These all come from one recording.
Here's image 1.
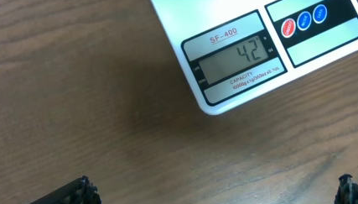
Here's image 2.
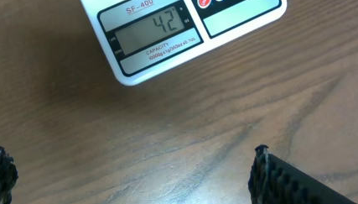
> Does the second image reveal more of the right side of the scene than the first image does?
Yes
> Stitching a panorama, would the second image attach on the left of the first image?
No
